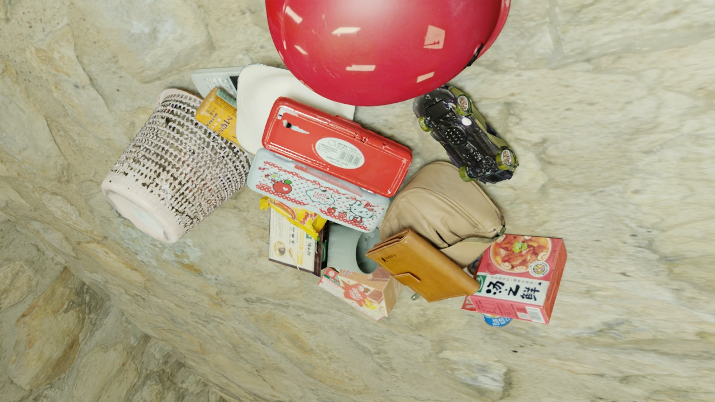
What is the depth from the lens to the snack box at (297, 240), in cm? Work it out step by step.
Edges: (269, 209), (319, 275)
Real size across the view ~ 14.3 cm
Apparent size = sqrt((319 - 269)**2 + (275 - 209)**2) = 83 px
Focal length ~ 510 px
Depth = focal length * real size / apparent size = 510 * 14.3 / 83 = 87.9 cm
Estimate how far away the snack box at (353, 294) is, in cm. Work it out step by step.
Edges: (321, 277), (385, 316)
Real size across the view ~ 16.1 cm
Apparent size = sqrt((385 - 321)**2 + (316 - 277)**2) = 75 px
Depth = focal length * real size / apparent size = 510 * 16.1 / 75 = 109.5 cm
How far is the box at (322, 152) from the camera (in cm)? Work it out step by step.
Edges: (261, 138), (399, 188)
Real size across the view ~ 20.2 cm
Apparent size = sqrt((399 - 261)**2 + (188 - 138)**2) = 147 px
Depth = focal length * real size / apparent size = 510 * 20.2 / 147 = 70.1 cm
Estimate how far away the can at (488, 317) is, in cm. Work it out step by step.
Edges: (471, 263), (503, 326)
Real size across the view ~ 11.4 cm
Apparent size = sqrt((503 - 471)**2 + (326 - 263)**2) = 71 px
Depth = focal length * real size / apparent size = 510 * 11.4 / 71 = 81.9 cm
